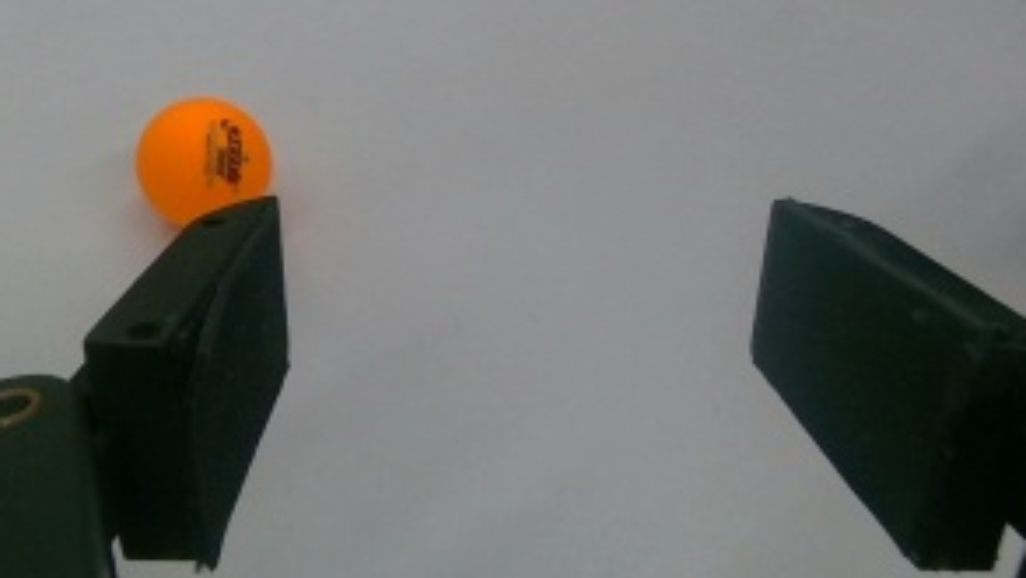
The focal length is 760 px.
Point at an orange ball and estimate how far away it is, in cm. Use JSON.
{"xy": [201, 159], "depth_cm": 21.5}
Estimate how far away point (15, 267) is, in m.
0.23
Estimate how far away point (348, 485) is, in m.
0.20
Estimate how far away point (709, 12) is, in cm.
36.8
